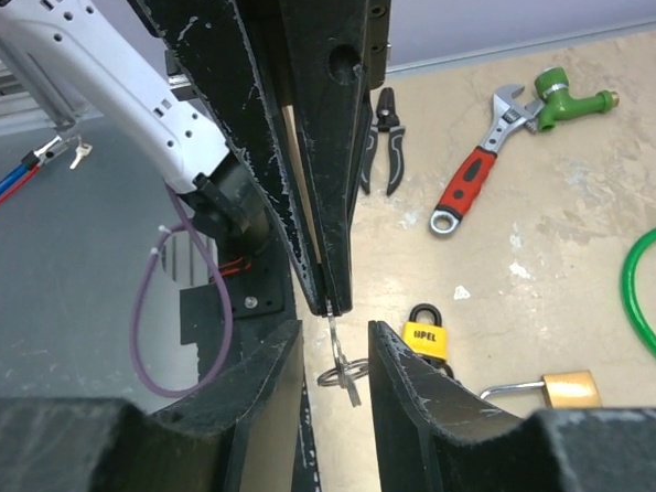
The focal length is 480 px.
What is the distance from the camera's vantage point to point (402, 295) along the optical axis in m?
0.522

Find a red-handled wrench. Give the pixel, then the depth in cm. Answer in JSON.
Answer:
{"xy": [471, 189], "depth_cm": 55.8}

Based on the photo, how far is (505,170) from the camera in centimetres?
58.3

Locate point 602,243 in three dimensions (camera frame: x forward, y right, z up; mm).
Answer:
(522, 306, 3)

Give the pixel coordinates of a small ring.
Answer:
(345, 373)

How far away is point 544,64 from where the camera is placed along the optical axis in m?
0.659

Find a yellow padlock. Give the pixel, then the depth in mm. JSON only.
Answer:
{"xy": [426, 333], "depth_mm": 471}

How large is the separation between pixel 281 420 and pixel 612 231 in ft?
1.797

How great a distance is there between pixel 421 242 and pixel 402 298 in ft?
0.241

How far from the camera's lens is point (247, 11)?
110 mm

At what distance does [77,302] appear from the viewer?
556 millimetres

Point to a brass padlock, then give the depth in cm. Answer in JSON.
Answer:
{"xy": [569, 389], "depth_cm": 44.4}

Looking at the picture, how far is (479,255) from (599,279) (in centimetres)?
12.8

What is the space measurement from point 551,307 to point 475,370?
10.8cm

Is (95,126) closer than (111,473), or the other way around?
(111,473)

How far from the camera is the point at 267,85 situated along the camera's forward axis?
0.120 meters

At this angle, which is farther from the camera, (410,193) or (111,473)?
(410,193)

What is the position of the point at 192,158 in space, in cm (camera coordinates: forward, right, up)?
(42.3, -11.9, 7.7)

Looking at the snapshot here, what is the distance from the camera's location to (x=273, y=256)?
549 mm

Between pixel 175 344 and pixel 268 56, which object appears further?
pixel 175 344

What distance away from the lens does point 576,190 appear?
0.558 meters
